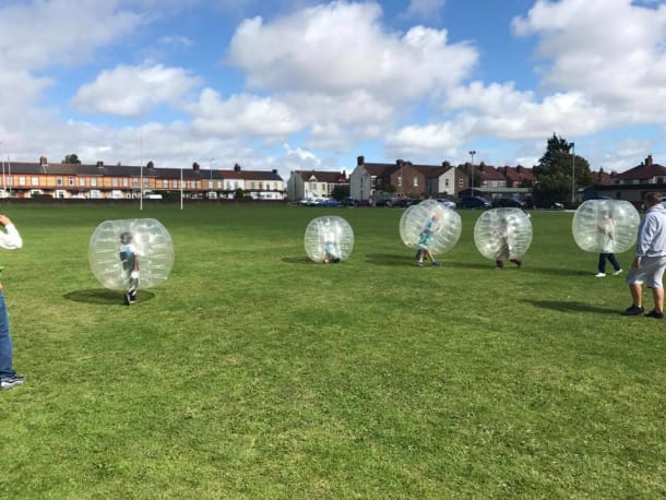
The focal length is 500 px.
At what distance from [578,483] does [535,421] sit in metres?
0.94

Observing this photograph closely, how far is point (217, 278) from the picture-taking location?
12062 mm

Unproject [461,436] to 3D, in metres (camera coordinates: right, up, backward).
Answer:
(1.10, -1.60, -4.29)

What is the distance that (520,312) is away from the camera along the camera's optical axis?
8.66m

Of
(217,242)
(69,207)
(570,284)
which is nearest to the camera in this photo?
(570,284)

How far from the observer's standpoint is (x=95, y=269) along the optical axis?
884 centimetres

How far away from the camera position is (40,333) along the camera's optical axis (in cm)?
736

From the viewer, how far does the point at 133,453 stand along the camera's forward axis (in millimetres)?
3992

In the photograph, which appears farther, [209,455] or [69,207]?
[69,207]

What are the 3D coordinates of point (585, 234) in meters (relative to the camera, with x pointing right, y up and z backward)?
(6.26, 0.39, -12.35)

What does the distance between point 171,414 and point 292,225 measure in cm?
2846

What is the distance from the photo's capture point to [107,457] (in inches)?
154

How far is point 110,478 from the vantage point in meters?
3.65

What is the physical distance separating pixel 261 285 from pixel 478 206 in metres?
61.2

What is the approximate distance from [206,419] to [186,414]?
243 millimetres

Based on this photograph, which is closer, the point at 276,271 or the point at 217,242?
the point at 276,271

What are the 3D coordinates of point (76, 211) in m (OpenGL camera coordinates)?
(-27.95, 4.23, -54.44)

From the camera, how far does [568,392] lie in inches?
206

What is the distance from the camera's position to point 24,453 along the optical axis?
3.96 metres

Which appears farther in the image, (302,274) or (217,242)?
(217,242)

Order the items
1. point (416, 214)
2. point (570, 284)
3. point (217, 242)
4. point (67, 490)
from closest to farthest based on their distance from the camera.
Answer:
point (67, 490), point (570, 284), point (416, 214), point (217, 242)

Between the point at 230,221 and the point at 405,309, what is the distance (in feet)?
101

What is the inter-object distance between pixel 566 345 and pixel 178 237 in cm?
1939
